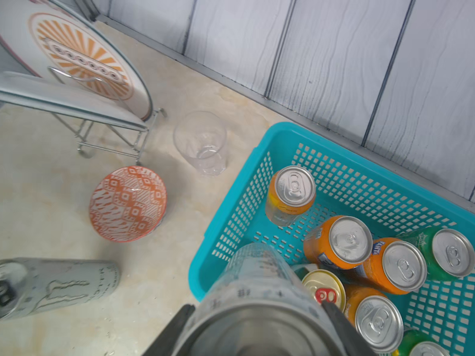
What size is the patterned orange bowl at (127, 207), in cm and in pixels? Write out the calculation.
Real size: about 10.9 cm
Opposite edges: (112, 172), (144, 236)
Apparent size = sqrt((144 - 112)^2 + (236 - 172)^2) = 72 px
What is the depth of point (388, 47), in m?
0.27
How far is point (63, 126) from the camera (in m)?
0.41
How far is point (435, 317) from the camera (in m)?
0.29
